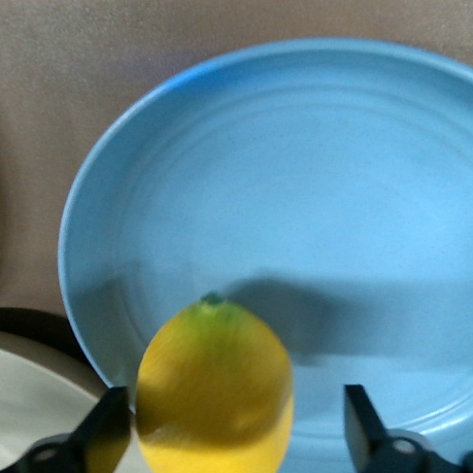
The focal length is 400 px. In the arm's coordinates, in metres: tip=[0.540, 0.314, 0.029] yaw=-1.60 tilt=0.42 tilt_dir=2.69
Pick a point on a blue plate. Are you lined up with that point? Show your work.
Blue plate: at (366, 191)
Where the gripper would land: (238, 394)
Error right in the picture: about 0.044 m
Error up in the picture: about 0.079 m
Picture right, in the arm's axes = (cos(yaw), sin(yaw)) = (cos(-1.60), sin(-1.60)) = (-0.029, -1.000)
Picture up, in the arm's axes = (-sin(yaw), cos(yaw)) = (1.000, -0.029)
Move = error right * picture right + error up * picture up = 0.044 * (-0.029, -1.000) + 0.079 * (1.000, -0.029) = (0.078, -0.046) m
New position = tip + move = (0.540, 0.314) + (0.078, -0.046) = (0.618, 0.268) m
Distance to move = sqrt(0.078^2 + (-0.046)^2) = 0.091 m
Lined up (within 0.02 m)? 0.091 >= 0.02, so no
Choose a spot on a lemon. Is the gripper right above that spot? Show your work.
Lemon: at (214, 392)
Where the gripper would land: (238, 394)
Error right in the picture: about -0.003 m
Error up in the picture: about 0.023 m
Picture right, in the arm's axes = (cos(yaw), sin(yaw)) = (cos(-1.60), sin(-1.60)) = (-0.029, -1.000)
Picture up, in the arm's axes = (-sin(yaw), cos(yaw)) = (1.000, -0.029)
Move = error right * picture right + error up * picture up = -0.003 * (-0.029, -1.000) + 0.023 * (1.000, -0.029) = (0.023, 0.002) m
New position = tip + move = (0.540, 0.314) + (0.023, 0.002) = (0.563, 0.316) m
Distance to move = sqrt(0.023^2 + 0.002^2) = 0.023 m
Lined up (within 0.02 m)? 0.023 >= 0.02, so no
